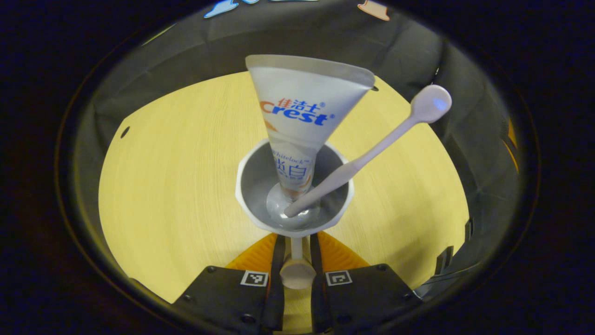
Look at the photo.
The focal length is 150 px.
Depth to the toothpaste at <302, 111>, please.
6.1 cm, roughly.
Depth to the cup at <246, 186>, please.
11.6 cm, roughly.
Depth to the spot at <321, 227>, please.
9.8 cm, roughly.
Depth to the spot at <378, 126>, please.
30.5 cm, roughly.
